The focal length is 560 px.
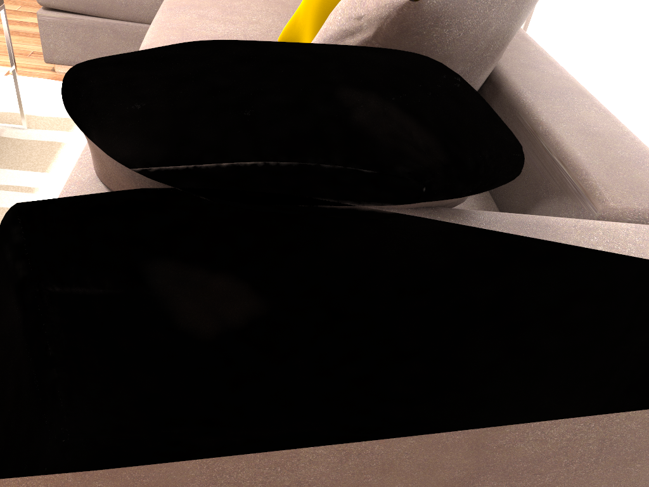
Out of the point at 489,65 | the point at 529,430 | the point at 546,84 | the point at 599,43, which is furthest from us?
the point at 599,43

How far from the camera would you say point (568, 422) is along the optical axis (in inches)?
34.4

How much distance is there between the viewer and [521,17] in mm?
1212

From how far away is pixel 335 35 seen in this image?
1096 millimetres

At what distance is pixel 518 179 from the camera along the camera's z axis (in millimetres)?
1285

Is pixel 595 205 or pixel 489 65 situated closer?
pixel 595 205

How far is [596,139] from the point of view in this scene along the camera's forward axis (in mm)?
1208

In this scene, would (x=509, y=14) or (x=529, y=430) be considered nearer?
(x=529, y=430)

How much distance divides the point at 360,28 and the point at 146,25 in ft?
6.44

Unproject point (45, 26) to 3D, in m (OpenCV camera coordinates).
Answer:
(-1.31, -1.02, 2.64)

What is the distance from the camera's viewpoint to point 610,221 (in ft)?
3.24

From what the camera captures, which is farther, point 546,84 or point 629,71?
point 629,71

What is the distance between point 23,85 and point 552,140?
242cm

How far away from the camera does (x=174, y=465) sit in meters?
0.87

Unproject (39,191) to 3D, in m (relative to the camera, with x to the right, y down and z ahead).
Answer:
(-1.02, -0.18, 2.01)

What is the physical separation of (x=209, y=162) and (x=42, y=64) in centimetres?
212

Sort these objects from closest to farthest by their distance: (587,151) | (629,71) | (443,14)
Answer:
1. (443,14)
2. (587,151)
3. (629,71)

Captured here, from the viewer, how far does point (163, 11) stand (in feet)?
6.80

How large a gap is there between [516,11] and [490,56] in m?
0.12

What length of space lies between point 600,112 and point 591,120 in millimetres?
74

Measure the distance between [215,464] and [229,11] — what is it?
173cm

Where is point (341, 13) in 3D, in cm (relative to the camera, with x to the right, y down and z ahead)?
(3, -45, 111)

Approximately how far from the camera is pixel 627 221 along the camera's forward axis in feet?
3.24
